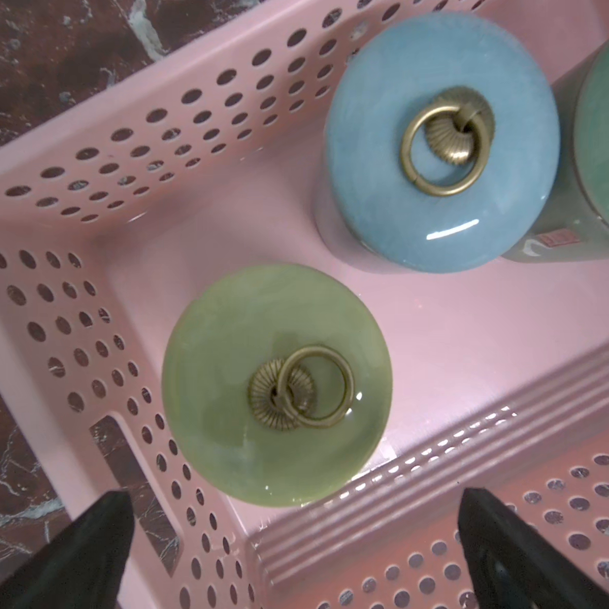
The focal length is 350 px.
What horizontal-and-vertical displacement aligns the gripper with the blue canister (cm)? Digits only. Use signs: + is right and up. (+4.4, +8.8)
What lateral correction lines the TCP up with the pink basket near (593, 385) (cm)? Digits only. Use signs: + is right. +18.3
How far ahead of the fingertips, in the direction they point, is the pink basket (cm)? Digits only. 10.7
how much further forward from the fingertips to the blue canister
(in cm) Digits only. 5.4
